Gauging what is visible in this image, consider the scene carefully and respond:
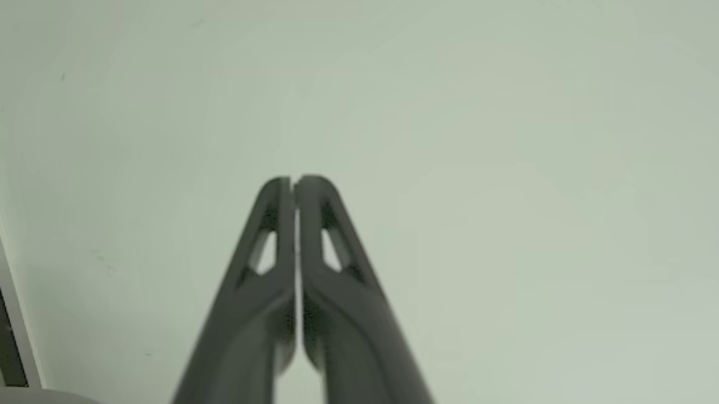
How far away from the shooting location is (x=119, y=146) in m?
0.75

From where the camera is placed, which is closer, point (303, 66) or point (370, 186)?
point (303, 66)

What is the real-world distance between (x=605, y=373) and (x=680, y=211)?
1.040 feet

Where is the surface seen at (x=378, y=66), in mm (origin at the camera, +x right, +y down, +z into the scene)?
(23, -166, 721)

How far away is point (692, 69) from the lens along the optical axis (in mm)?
748

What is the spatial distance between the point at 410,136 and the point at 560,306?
379 millimetres

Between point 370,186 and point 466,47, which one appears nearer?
point 466,47

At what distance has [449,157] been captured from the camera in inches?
31.40

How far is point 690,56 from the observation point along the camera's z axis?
739mm

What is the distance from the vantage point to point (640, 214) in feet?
2.83

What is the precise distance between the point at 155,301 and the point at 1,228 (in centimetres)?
25.1

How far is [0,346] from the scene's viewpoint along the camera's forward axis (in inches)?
36.26

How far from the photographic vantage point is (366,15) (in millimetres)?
683

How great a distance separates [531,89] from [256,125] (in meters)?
0.35

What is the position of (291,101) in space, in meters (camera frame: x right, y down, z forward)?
(-0.086, -0.127, 0.736)

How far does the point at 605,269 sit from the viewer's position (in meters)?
0.91

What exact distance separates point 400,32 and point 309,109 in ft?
0.48

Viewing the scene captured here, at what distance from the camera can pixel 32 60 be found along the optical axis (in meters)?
0.68

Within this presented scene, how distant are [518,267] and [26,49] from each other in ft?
2.41

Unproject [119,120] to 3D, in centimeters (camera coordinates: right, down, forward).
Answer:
(-31.0, -10.4, 72.9)
